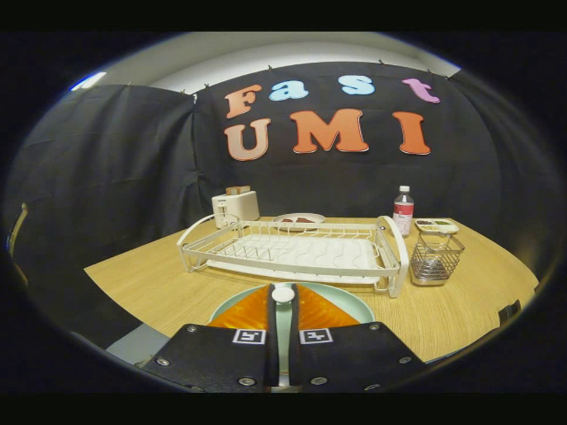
dish rack pixel: (296,251)
pixel of the pale green plate: (349,298)
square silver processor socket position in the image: Not found
measured depth of the point at (403,255): 0.226m
